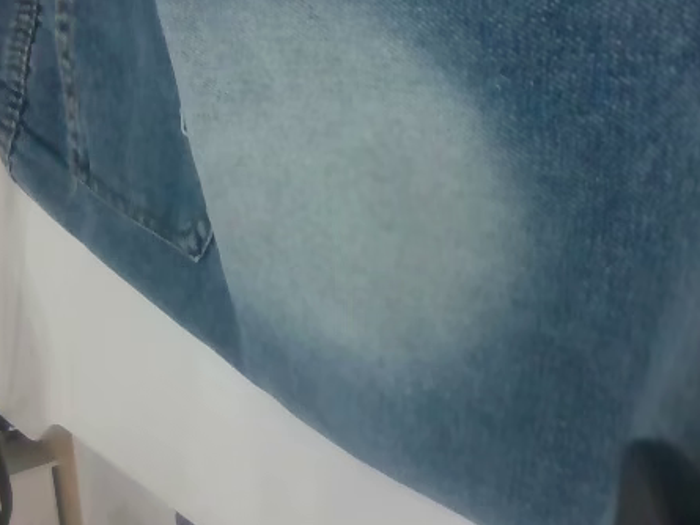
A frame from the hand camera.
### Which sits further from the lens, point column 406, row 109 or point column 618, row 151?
Point column 406, row 109.

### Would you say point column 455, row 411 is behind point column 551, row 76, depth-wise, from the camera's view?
Yes.

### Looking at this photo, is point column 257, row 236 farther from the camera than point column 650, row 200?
Yes.

